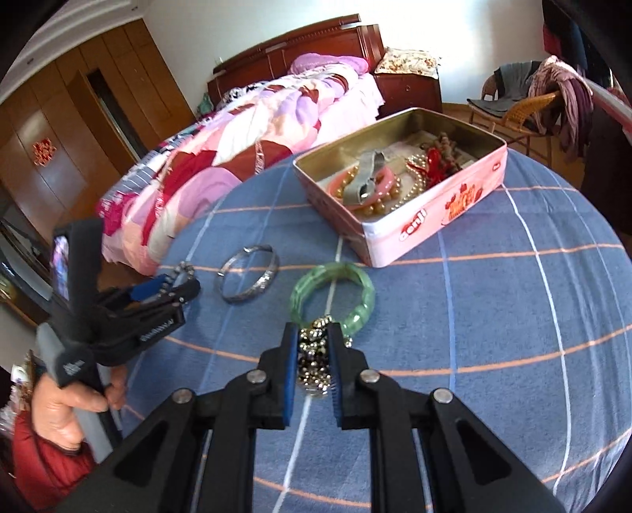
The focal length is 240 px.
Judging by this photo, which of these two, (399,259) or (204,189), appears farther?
(204,189)

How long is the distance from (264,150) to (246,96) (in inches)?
38.29

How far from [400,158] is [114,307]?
1.187 feet

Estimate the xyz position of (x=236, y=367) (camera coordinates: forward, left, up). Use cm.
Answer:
(17.0, 5.6, -7.6)

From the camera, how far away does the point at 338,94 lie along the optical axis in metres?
1.061

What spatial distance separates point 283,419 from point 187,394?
3.2 centimetres

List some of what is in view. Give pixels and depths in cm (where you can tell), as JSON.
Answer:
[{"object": "green bangle", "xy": [334, 294]}, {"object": "open pink tin", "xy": [419, 233], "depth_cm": 17.5}, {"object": "blue checked desk", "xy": [494, 316], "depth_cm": 12.8}, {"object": "beaded chain", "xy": [314, 355]}, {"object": "silver bangle", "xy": [248, 278]}]

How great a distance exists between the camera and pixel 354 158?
27.7 cm

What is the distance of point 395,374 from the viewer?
0.133 meters

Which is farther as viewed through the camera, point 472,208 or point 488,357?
point 472,208

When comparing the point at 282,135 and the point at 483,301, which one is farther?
the point at 282,135

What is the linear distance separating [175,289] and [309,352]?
0.544 feet

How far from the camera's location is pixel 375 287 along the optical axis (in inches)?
6.99

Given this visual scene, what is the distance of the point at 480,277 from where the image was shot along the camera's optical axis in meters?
0.148

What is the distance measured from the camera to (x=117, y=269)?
5.580 ft

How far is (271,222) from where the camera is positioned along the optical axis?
0.872 feet

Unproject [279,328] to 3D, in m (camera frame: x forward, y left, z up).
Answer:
(0.182, 0.022, -0.045)

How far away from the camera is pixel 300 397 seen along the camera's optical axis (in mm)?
143
